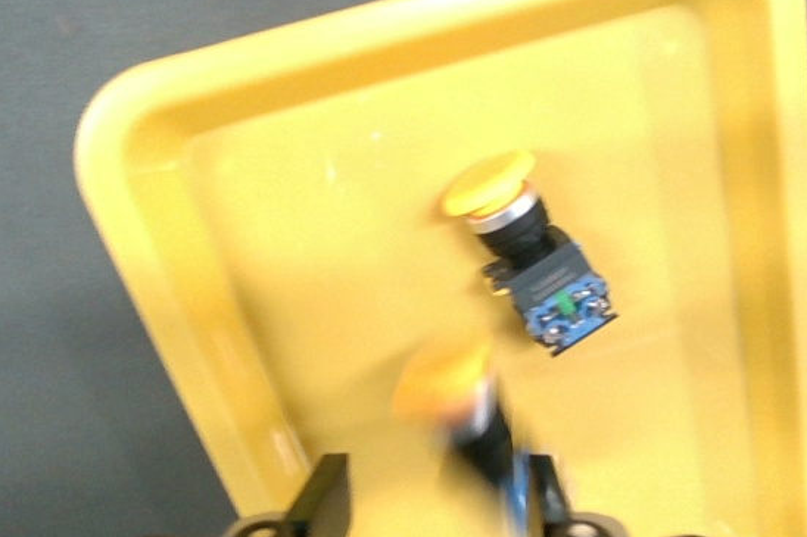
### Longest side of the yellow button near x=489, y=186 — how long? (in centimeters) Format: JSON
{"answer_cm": 4.2}

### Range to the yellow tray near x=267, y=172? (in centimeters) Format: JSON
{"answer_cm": 22.7}

